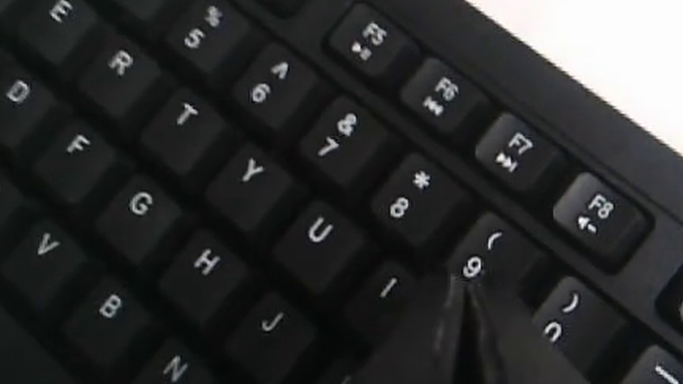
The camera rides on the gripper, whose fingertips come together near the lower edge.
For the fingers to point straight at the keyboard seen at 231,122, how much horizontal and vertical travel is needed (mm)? left: 47, up: 23
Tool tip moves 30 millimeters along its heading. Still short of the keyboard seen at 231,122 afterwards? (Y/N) Y
